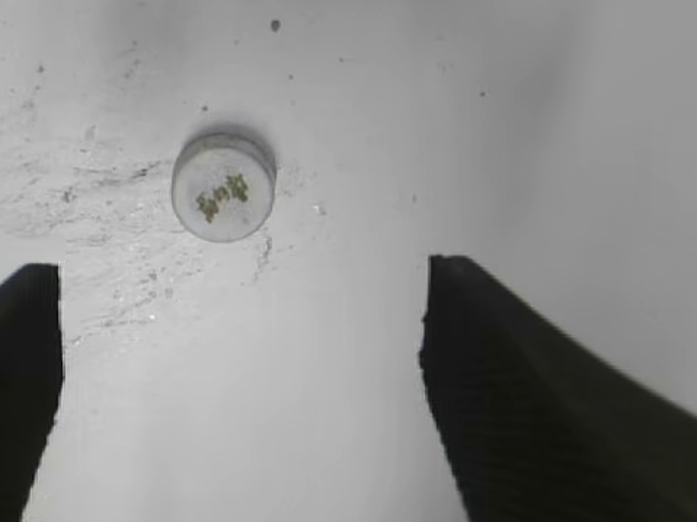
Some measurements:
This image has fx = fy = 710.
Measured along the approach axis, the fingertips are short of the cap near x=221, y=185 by 0.077 m.
